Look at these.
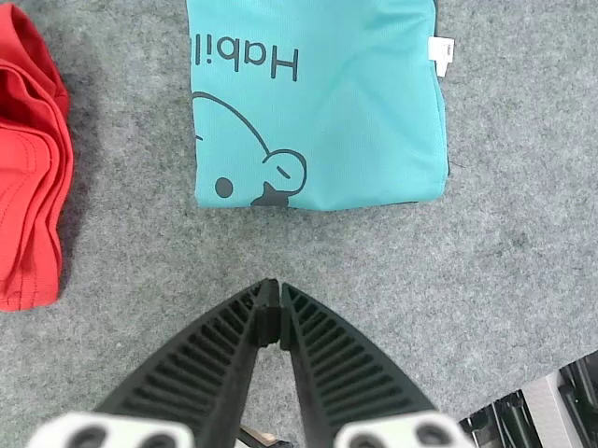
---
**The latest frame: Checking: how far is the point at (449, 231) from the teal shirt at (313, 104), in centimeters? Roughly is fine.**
13 cm.

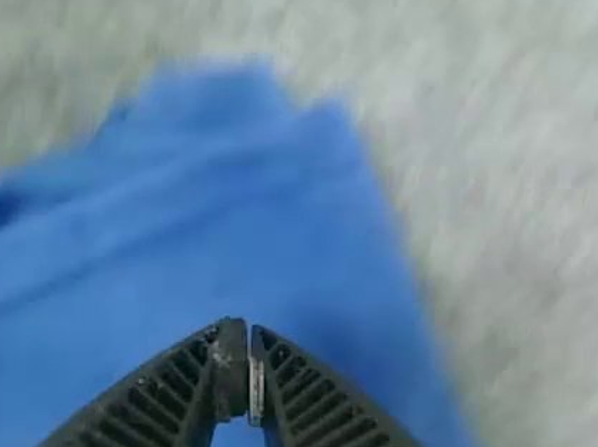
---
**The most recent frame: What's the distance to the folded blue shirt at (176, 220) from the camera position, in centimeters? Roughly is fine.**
19 cm.

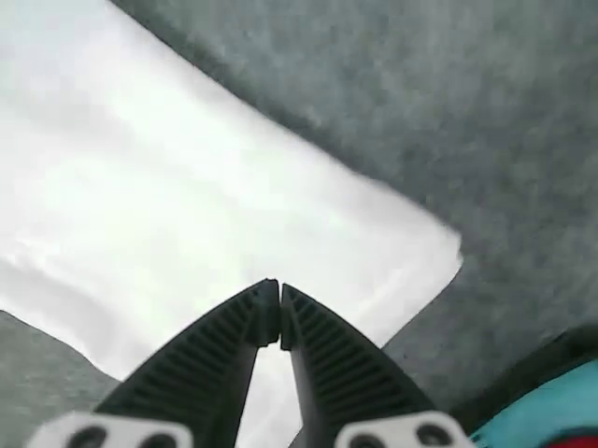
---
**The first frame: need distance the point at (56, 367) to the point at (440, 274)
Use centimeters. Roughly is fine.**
25 cm.

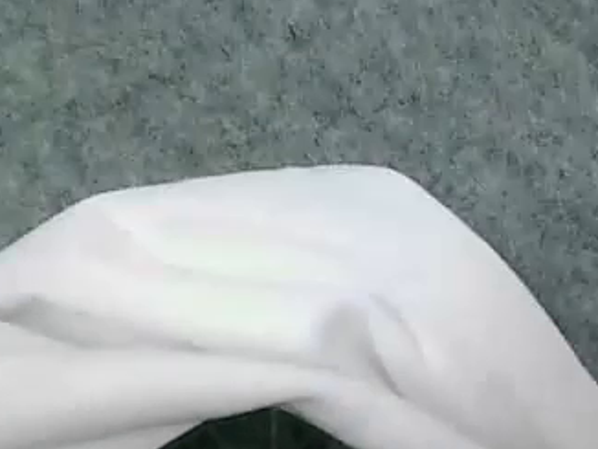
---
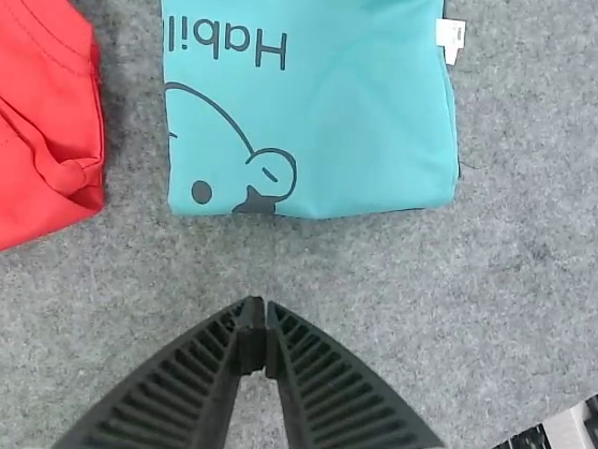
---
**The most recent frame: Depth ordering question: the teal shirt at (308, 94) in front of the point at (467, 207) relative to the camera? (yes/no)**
Yes.

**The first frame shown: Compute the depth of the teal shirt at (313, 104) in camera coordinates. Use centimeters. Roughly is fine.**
25 cm.

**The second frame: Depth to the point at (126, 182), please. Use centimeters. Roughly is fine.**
19 cm.

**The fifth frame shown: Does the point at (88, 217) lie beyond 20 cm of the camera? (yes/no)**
Yes.

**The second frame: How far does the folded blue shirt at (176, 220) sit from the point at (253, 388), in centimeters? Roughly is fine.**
8 cm.

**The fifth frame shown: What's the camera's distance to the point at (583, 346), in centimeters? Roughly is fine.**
32 cm.

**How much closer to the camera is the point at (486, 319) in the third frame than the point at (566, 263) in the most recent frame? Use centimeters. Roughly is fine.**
11 cm.

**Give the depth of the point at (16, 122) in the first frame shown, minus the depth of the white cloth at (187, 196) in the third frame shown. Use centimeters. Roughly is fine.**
4 cm.

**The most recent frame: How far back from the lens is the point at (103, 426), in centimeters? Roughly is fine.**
8 cm.

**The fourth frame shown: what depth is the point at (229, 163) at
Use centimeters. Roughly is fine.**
19 cm.

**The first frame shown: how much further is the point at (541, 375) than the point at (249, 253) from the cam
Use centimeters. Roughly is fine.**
4 cm.

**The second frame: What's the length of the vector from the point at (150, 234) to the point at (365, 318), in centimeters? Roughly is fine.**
7 cm.

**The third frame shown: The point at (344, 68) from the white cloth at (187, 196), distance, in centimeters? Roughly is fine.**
8 cm.

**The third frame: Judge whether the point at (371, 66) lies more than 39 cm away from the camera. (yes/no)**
No.

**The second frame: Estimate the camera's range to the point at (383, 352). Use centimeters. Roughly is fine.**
21 cm.

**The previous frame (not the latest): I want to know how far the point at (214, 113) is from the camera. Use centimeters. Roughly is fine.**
19 cm.

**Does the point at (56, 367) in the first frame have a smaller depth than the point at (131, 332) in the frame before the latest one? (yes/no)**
No.

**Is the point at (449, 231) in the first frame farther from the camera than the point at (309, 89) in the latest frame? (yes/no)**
Yes.

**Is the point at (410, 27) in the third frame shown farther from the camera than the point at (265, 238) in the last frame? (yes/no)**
No.

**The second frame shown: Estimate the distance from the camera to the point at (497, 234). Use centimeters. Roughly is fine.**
22 cm.

